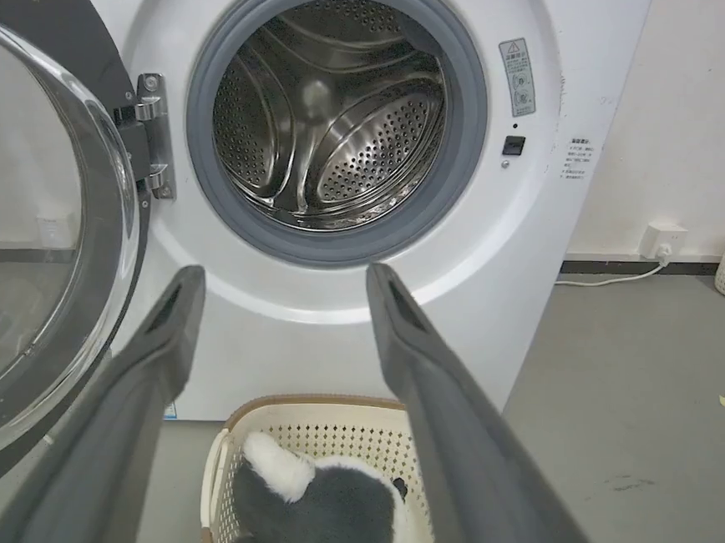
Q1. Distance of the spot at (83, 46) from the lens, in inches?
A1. 11 inches

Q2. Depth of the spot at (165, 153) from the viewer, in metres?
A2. 0.43 metres

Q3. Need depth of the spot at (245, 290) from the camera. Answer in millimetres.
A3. 538 millimetres

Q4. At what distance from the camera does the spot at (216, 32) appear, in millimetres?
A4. 386 millimetres

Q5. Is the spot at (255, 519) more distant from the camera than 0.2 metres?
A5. yes

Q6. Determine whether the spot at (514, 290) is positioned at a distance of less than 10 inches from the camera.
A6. no

